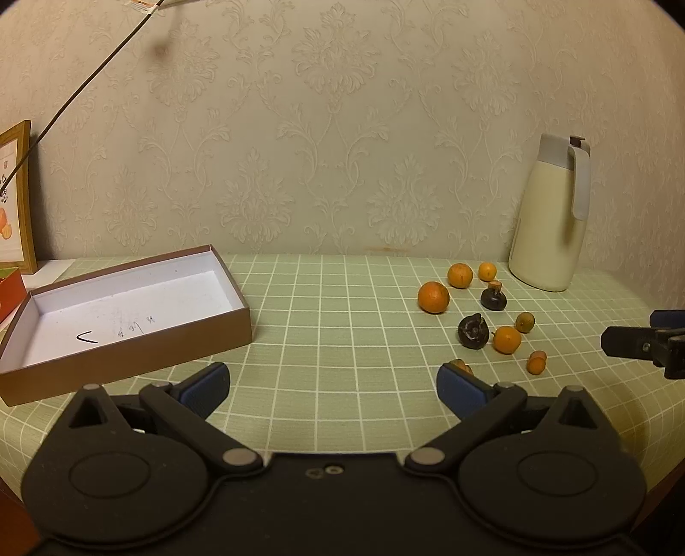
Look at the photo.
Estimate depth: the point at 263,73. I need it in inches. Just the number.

16.2

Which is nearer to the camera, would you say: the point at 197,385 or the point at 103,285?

point at 197,385

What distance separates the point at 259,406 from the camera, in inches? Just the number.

10.1

